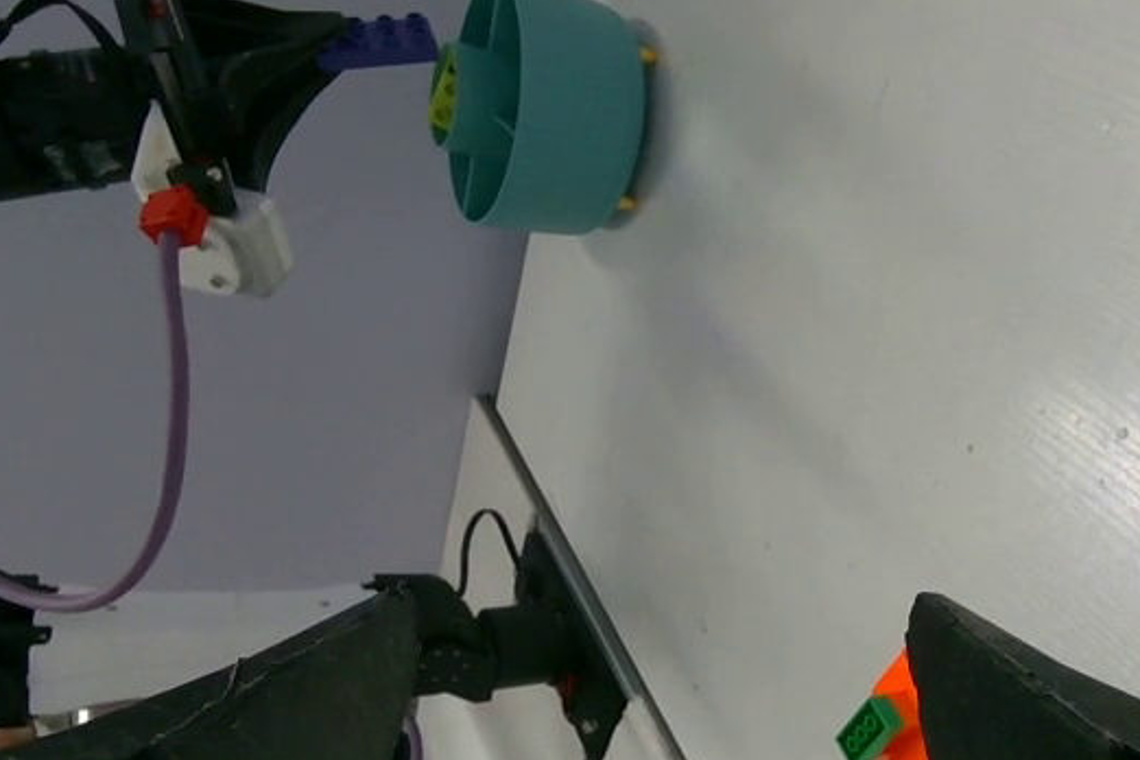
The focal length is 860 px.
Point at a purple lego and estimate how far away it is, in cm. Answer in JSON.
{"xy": [374, 42], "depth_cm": 45.8}
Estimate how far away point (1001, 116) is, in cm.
31.9
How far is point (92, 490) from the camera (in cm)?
75.3
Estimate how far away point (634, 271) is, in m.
0.57
